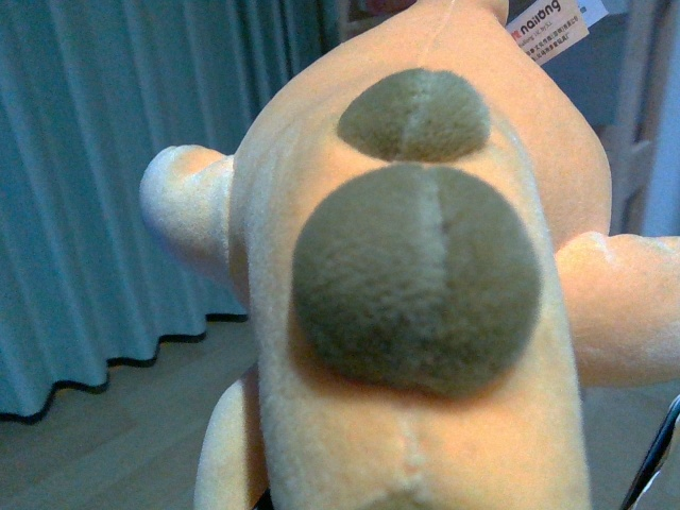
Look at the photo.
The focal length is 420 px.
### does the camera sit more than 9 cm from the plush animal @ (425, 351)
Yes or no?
no

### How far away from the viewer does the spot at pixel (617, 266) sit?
Its depth is about 10.2 cm.

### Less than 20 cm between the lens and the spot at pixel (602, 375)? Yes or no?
yes

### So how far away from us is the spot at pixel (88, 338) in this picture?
Its depth is about 105.8 cm.

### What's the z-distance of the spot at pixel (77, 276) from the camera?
It's 103.0 cm away.

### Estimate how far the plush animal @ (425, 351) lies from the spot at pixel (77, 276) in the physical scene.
The distance is about 118.1 cm.

